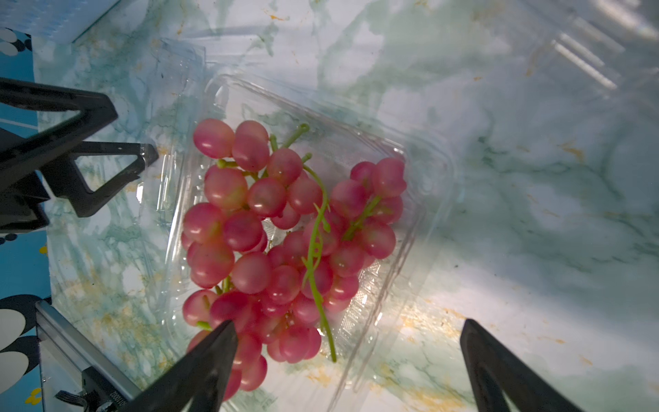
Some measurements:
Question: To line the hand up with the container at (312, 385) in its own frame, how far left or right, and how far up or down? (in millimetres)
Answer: Left by 23 millimetres, down by 105 millimetres.

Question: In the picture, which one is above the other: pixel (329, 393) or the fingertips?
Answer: The fingertips.

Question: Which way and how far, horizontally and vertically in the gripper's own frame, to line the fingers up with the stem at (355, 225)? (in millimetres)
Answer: Right by 6 millimetres, up by 24 millimetres.

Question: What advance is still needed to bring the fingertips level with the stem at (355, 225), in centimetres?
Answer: 4.0 centimetres.

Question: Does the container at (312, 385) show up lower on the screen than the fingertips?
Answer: Yes.

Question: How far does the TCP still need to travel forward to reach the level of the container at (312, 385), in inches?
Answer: 1.4 inches.

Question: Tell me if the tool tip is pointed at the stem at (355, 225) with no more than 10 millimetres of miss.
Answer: No.

